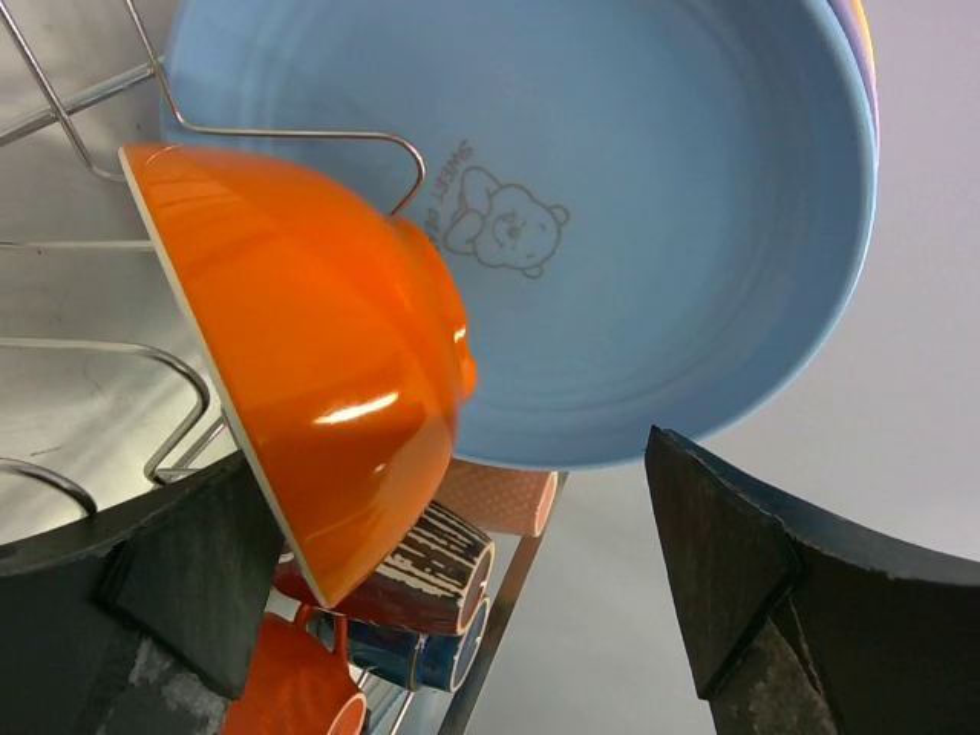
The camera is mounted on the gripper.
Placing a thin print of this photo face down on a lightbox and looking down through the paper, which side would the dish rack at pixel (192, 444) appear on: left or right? Right
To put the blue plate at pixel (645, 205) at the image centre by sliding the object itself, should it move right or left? Left
